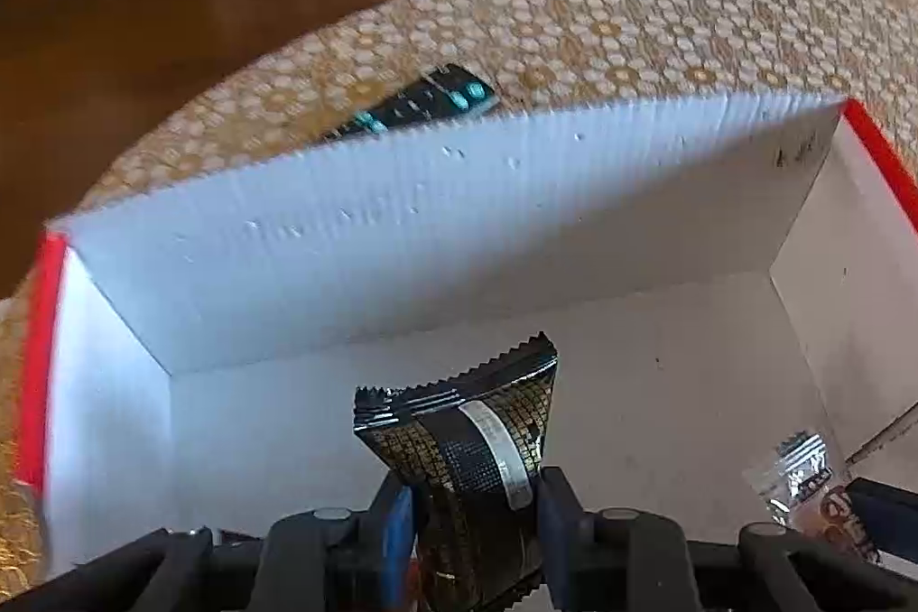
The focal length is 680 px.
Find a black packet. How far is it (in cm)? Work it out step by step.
Location: (464, 438)
Endpoints: (451, 377), (517, 599)
Size in pixels = sqrt((517 - 451)^2 + (599 - 377)^2) = 232 px
Actual size ≈ 5.2 cm
Depth = focal length * actual size / size in pixels = 680 * 5.2 / 232 = 15.2 cm
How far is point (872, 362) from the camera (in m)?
0.221
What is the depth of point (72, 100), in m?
1.119
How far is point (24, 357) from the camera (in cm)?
15.9
